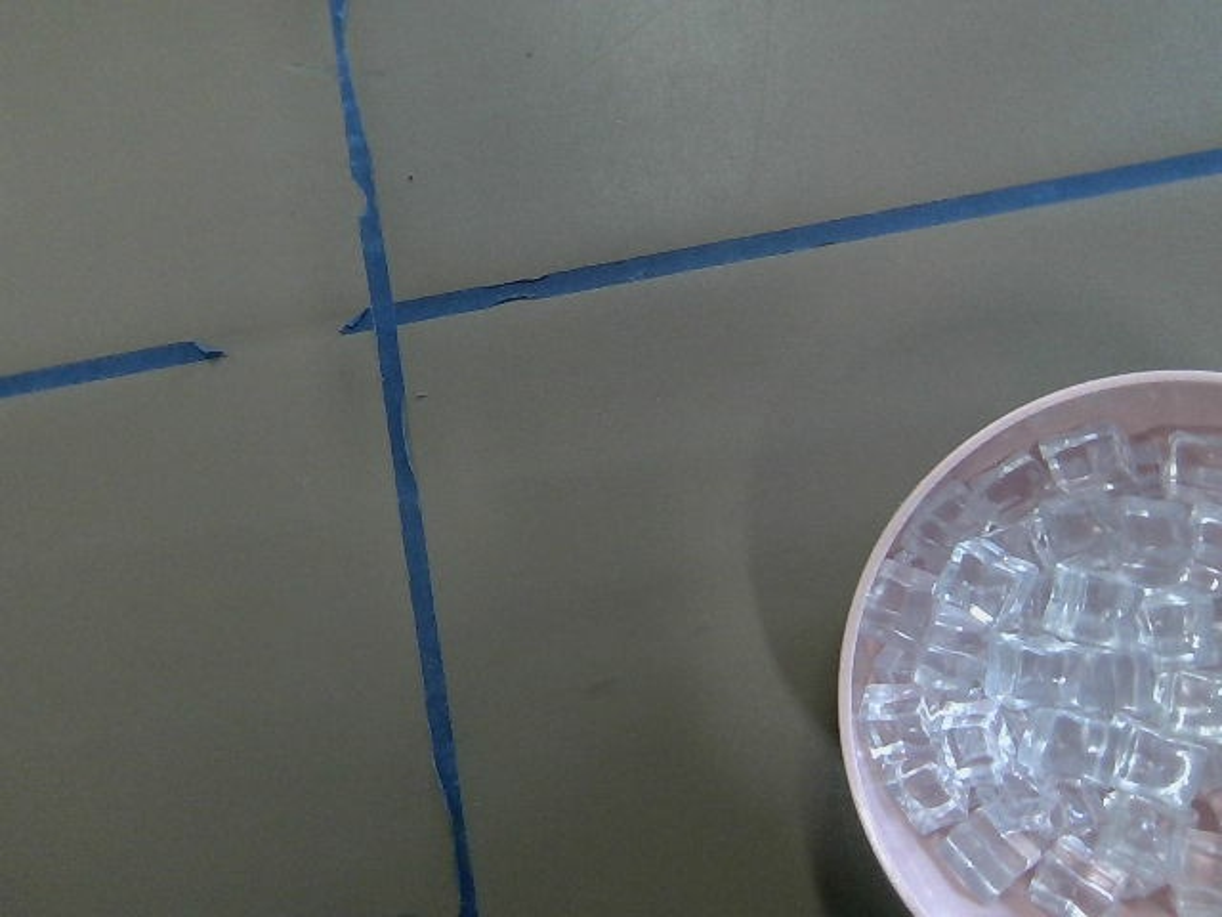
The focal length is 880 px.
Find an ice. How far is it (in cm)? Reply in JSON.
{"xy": [986, 858], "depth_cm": 30.4}
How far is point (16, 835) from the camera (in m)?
0.388
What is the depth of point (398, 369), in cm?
38.3
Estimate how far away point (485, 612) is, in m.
0.375
